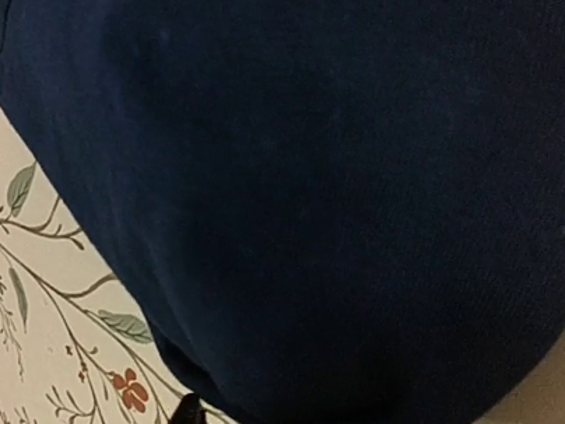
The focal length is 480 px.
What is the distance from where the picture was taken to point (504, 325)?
0.069 m

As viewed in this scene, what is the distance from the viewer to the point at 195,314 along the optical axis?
0.311ft

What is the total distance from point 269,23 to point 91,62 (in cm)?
4.9

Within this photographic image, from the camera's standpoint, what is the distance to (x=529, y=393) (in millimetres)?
76

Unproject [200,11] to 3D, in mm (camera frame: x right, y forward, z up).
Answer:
(-16, 85, 38)

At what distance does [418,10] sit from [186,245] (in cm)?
6.1

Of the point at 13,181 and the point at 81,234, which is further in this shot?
the point at 13,181

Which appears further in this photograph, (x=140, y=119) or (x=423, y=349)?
(x=140, y=119)

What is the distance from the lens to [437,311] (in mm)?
74

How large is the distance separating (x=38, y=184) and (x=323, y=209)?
0.396 feet

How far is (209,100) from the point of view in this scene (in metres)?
0.089

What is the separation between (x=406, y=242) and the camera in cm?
7.4

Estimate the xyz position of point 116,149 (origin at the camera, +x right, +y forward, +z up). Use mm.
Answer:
(-38, 104, 14)

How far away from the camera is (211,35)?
8.5cm

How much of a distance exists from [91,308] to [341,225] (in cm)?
9.8

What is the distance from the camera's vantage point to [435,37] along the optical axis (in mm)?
66

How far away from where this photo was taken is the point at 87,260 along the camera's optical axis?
14.1 centimetres

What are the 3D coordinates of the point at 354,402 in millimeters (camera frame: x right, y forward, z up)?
(14, 84, -35)

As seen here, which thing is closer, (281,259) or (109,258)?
(281,259)

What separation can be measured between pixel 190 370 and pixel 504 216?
0.080 metres

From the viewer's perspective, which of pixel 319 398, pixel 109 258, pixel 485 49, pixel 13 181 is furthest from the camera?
pixel 13 181

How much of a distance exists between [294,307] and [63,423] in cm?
13.3

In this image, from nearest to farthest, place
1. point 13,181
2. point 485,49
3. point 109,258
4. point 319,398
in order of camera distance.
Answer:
point 485,49 < point 319,398 < point 109,258 < point 13,181
